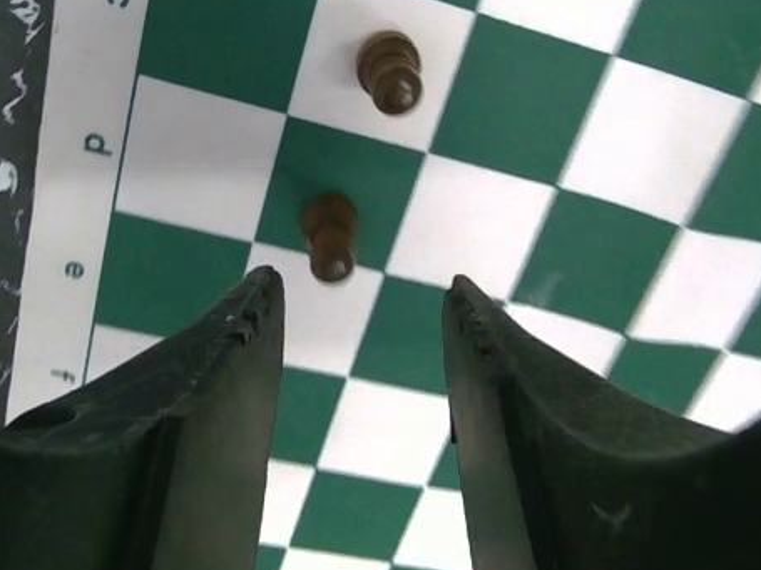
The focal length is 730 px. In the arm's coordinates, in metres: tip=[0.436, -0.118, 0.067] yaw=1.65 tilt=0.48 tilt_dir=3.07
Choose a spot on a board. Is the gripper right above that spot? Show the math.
Board: pixel (736, 152)
Spot straight below the gripper: (350, 206)
Offset right in the image: about 0.103 m
Offset up in the image: about 0.012 m
Image right, in the arm's axes = (cos(yaw), sin(yaw)) = (cos(1.65), sin(1.65)) = (-0.079, 0.997)
Image up, in the arm's axes = (-sin(yaw), cos(yaw)) = (-0.997, -0.079)
Move = offset right * image right + offset up * image up = 0.103 * (-0.079, 0.997) + 0.012 * (-0.997, -0.079) = (-0.020, 0.102) m
New position = tip + move = (0.436, -0.118) + (-0.020, 0.102) = (0.416, -0.016) m
Length of the move = sqrt((-0.020)^2 + 0.102^2) = 0.104 m
Lined up (within 0.02 m)? 0.104 >= 0.02, so no
